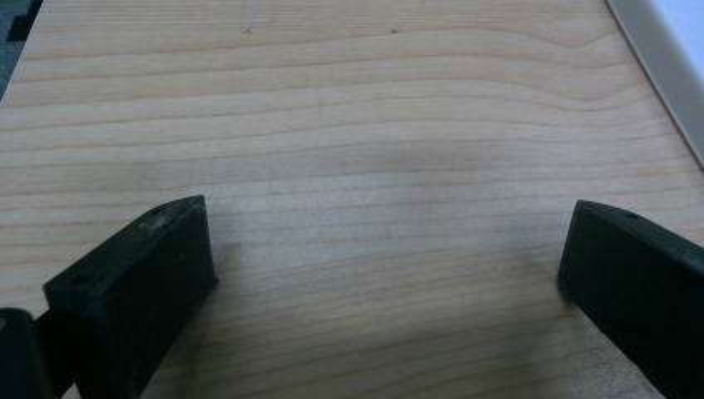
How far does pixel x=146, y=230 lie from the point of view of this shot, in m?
0.068 metres
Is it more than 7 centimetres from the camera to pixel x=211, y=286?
yes
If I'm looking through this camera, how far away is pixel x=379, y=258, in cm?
9.8 centimetres
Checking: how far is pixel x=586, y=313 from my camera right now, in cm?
8.5 centimetres
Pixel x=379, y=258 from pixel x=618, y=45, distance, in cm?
12.2 centimetres
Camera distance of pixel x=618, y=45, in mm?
133 millimetres
